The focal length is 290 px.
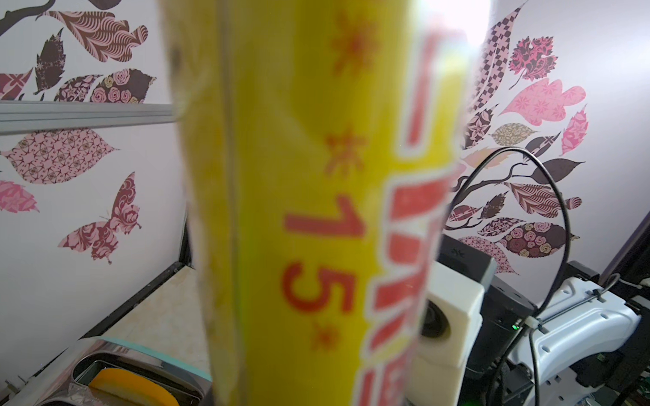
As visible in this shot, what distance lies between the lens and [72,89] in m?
0.37

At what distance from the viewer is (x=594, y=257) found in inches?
29.11

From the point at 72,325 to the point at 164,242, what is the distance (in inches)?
10.47

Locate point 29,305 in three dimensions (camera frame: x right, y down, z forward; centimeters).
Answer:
(-47.2, 15.3, 41.5)

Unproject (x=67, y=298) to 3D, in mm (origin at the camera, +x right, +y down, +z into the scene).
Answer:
(-475, 165, 486)

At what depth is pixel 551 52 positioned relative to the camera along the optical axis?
2.099 ft

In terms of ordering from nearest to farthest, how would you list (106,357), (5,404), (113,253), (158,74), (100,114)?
(5,404), (106,357), (100,114), (158,74), (113,253)

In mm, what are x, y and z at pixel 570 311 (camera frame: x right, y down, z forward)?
(244, 102, 315)

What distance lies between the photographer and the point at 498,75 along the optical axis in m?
0.66

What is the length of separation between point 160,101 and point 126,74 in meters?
0.10

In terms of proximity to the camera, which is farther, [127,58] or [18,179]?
[127,58]

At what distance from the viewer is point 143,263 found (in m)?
0.68

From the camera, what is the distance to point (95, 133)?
428 mm

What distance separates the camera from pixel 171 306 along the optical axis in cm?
66.6

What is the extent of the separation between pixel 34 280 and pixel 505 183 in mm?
951

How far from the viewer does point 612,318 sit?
318 mm

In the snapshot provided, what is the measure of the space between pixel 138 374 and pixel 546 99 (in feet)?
2.87

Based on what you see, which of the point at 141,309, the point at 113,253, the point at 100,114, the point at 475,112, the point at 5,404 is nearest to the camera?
the point at 5,404

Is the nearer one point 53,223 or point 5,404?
point 5,404

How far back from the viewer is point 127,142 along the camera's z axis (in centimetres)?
49.9

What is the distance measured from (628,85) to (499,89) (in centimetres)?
23.4

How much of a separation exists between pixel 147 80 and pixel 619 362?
754mm

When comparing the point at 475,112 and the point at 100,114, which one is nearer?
the point at 100,114
